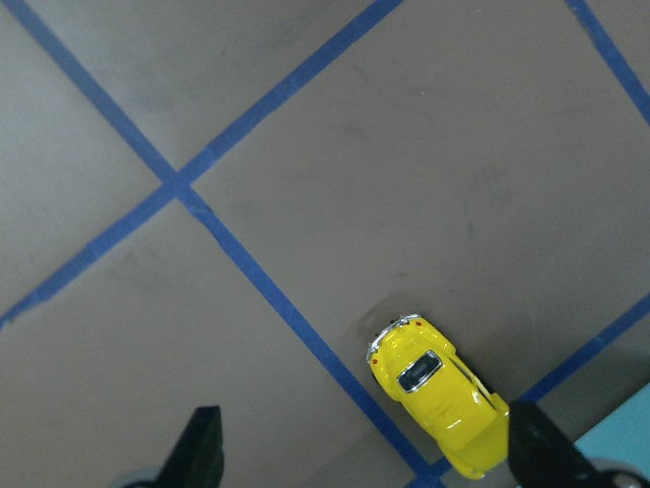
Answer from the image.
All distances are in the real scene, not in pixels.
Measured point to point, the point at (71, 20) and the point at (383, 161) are 7.4 in apart.
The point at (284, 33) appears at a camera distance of 10.3 in.
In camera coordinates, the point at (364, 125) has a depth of 10.6 in.
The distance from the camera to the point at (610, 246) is 11.3 in.
